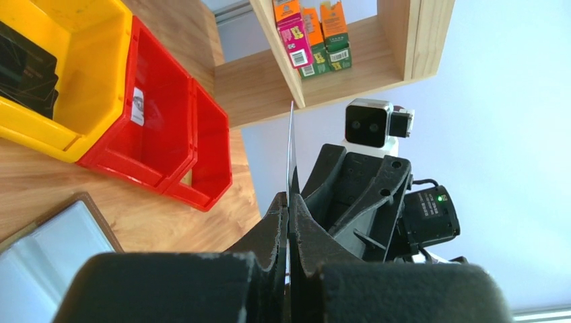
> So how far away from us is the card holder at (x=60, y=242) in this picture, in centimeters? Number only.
26.1
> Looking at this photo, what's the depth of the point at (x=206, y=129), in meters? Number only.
0.534
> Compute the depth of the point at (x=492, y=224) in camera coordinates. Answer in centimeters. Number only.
74.3
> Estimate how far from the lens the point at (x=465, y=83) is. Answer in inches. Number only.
29.0
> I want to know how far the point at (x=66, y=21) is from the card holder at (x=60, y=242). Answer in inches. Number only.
9.5
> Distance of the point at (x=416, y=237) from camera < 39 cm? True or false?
true
